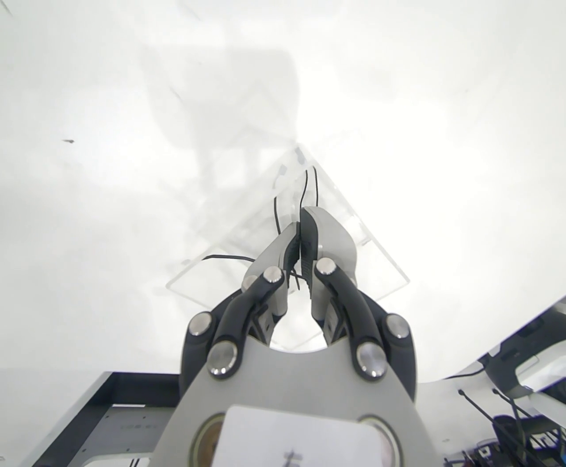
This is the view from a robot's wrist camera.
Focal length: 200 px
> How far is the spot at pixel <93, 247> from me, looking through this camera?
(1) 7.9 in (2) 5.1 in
(2)
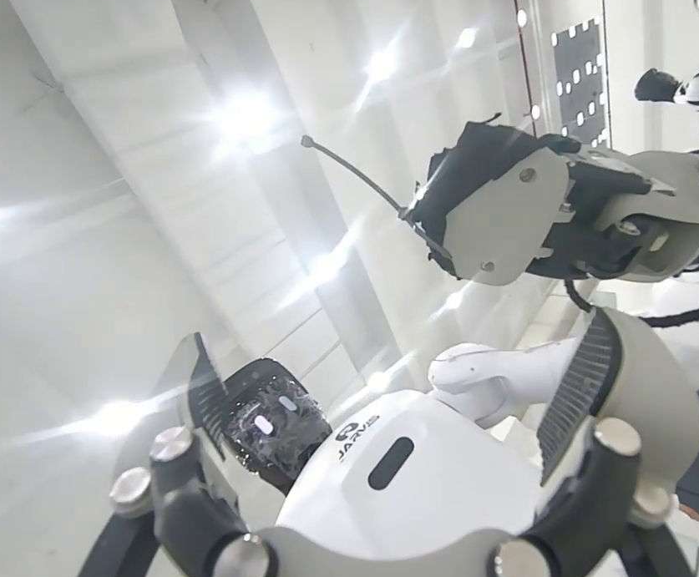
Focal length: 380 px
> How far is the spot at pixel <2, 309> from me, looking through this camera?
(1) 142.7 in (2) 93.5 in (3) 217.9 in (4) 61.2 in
(2)
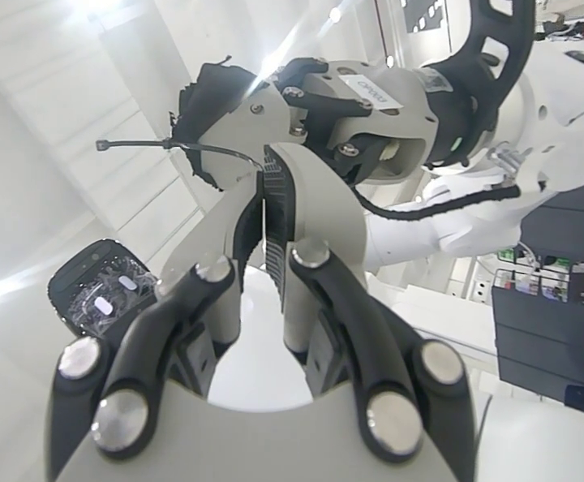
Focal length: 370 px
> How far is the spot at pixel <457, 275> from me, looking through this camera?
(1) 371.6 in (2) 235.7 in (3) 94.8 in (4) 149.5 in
(2)
